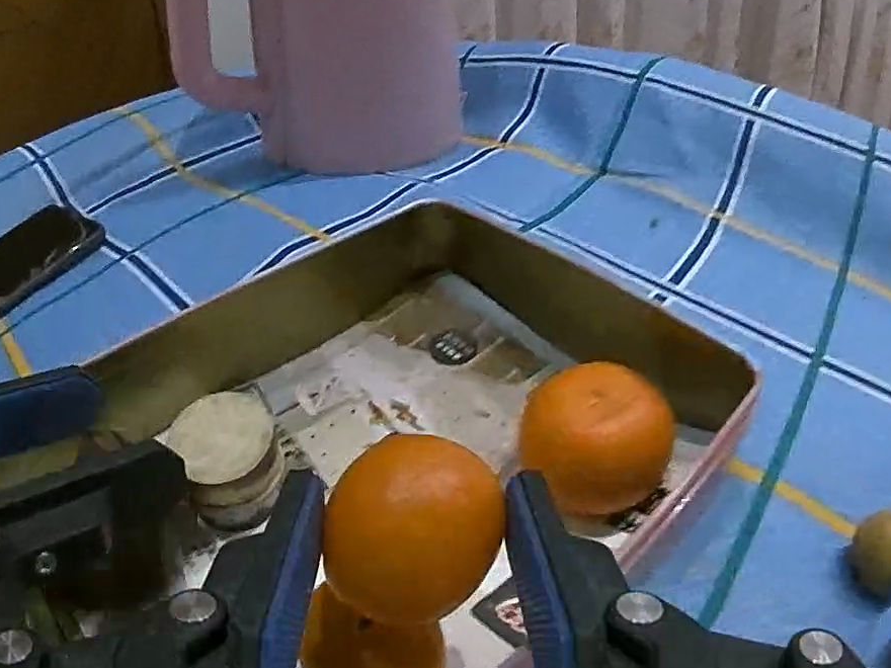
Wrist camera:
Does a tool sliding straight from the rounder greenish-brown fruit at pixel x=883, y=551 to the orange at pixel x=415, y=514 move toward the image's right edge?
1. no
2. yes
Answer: 1
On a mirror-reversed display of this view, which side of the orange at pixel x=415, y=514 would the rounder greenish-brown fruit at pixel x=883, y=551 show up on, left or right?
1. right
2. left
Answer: 2
